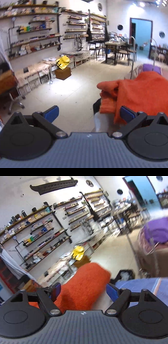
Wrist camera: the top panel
distance camera the spot at 74,61
A) 2.63 m B) 3.94 m
A
Figure out whether the spot at 93,24 or the yellow bag at 63,62 is nearer the camera.
A) the spot at 93,24 B) the yellow bag at 63,62
B
Say which is nearer to the lens: the spot at 93,85 or the spot at 92,23.
A) the spot at 92,23 B) the spot at 93,85
B
So how far away from us is the spot at 32,93 in this picture?
A) 1.79 m B) 0.58 m C) 0.33 m D) 1.02 m
A
depth check: the spot at 38,31 beyond the spot at 121,53?
A) No B) Yes
A
